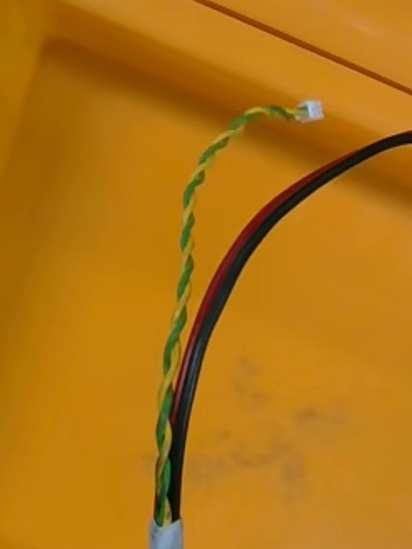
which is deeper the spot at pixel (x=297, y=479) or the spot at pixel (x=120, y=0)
the spot at pixel (x=297, y=479)
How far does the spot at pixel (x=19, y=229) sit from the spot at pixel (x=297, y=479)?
roughly 171 mm
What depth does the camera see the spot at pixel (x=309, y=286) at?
roughly 291 mm
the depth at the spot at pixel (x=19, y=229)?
roughly 279 mm
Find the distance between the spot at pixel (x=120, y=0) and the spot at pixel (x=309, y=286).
roughly 143 mm
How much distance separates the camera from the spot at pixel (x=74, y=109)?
roughly 272 mm
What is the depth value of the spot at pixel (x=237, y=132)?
roughly 264 mm
